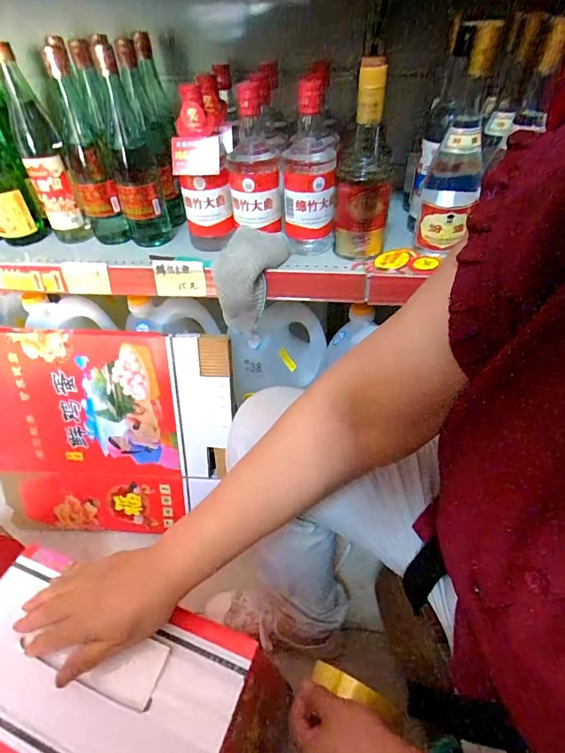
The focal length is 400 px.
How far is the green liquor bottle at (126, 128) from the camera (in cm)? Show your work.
Endpoints: (99, 34), (154, 248)
Physical size ≈ 33.3 cm
Apparent size = √((154 − 99)² + (248 − 34)²) = 221 px
Depth = focal length × physical size ÷ apparent size = 400 × 33.3 ÷ 221 = 60.3 cm
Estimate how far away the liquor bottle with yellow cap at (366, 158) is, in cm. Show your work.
Endpoints: (369, 56), (360, 260)
Physical size ≈ 28.4 cm
Apparent size = √((369 − 360)² + (260 − 56)²) = 204 px
Depth = focal length × physical size ÷ apparent size = 400 × 28.4 ÷ 204 = 55.7 cm
